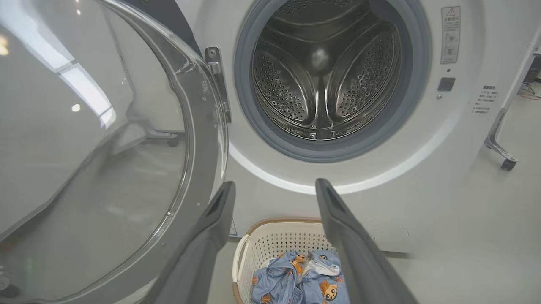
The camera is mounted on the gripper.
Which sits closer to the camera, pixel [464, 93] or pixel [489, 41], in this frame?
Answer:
Pixel [489, 41]
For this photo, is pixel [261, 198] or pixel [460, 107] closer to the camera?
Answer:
Pixel [460, 107]
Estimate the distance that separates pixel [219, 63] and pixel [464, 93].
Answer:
41.7 cm
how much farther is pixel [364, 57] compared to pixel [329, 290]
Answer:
14.7 cm
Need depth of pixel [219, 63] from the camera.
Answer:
36.3 cm
